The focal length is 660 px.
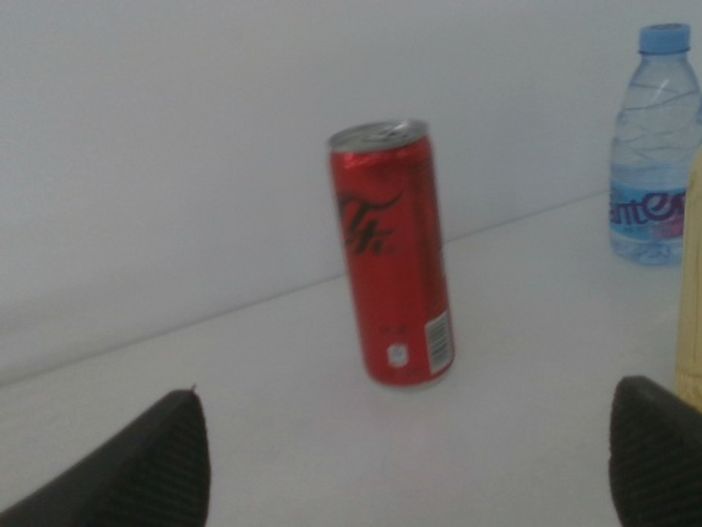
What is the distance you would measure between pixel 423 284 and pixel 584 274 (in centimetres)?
18.8

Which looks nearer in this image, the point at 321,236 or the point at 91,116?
the point at 91,116

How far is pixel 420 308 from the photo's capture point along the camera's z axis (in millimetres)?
357

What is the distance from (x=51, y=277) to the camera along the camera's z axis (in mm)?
480

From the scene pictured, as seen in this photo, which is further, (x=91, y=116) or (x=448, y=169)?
(x=448, y=169)

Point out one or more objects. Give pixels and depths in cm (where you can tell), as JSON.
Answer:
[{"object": "slim red can", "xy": [394, 252], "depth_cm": 33.8}, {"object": "small blue-capped water bottle", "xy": [655, 144]}]

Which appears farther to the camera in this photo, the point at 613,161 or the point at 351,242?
the point at 613,161

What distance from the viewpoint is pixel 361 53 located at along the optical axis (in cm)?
48.7

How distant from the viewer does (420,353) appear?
1.219ft

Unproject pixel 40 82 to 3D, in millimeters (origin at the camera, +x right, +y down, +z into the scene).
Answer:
(-192, -112, 427)

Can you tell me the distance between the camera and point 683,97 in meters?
0.430

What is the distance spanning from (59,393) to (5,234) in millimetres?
111

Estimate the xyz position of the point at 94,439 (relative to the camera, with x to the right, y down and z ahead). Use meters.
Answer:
(-0.154, 0.106, 0.410)

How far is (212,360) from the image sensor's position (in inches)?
18.26

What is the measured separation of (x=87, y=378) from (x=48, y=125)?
17.2 centimetres

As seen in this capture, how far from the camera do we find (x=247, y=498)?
342mm

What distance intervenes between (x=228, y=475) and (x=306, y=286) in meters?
0.211

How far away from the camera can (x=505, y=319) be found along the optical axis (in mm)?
446
